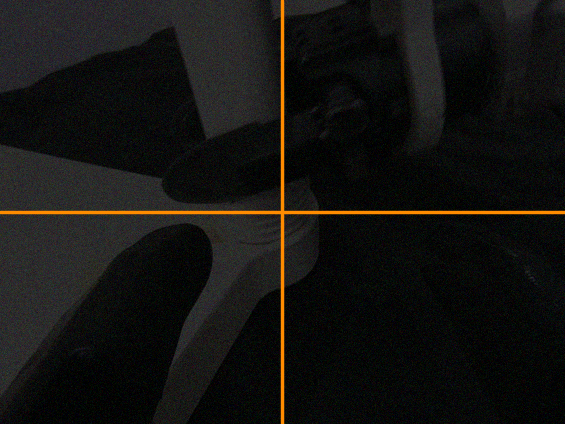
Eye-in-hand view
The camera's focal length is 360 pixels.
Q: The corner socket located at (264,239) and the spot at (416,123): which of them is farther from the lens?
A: corner socket located at (264,239)
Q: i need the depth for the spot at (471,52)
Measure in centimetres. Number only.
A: 12.3
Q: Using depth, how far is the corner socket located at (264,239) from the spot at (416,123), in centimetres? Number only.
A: 10.2
